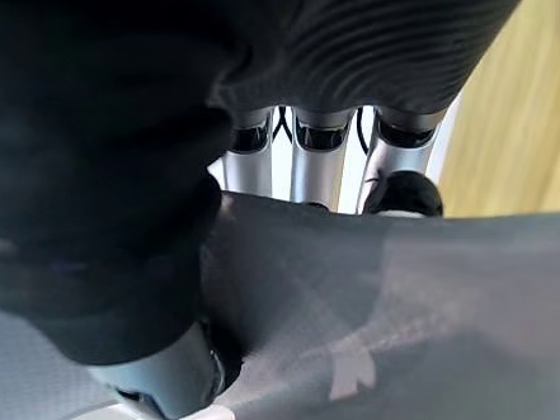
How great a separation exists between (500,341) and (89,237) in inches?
4.39

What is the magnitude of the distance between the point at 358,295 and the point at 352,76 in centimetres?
5.9

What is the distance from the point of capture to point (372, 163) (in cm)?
13.4

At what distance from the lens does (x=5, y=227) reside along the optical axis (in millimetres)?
48

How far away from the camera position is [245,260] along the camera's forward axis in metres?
0.100

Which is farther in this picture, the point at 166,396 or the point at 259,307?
the point at 259,307

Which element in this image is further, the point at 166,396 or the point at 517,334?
the point at 517,334

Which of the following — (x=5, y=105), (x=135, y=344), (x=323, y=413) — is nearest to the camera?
(x=5, y=105)

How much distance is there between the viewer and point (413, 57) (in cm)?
6.9

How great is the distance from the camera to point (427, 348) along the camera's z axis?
10.9 cm

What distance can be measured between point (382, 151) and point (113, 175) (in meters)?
0.096

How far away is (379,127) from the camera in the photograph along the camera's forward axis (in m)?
0.121

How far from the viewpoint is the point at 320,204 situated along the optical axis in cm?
15.1

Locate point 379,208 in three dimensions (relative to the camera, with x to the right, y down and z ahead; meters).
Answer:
(0.032, 0.000, 0.124)

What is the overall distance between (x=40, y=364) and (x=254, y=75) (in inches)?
2.57

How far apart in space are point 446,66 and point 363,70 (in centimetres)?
1.7

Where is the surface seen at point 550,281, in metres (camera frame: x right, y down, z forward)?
(0.083, 0.022, 0.115)

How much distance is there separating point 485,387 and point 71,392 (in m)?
0.101

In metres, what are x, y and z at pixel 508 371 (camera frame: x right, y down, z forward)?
(0.063, 0.045, 0.102)

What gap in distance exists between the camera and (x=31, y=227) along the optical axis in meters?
0.048

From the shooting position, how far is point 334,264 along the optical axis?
103 mm

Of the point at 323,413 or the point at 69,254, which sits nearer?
the point at 69,254

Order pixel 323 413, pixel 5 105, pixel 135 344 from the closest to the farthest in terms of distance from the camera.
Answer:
pixel 5 105
pixel 135 344
pixel 323 413
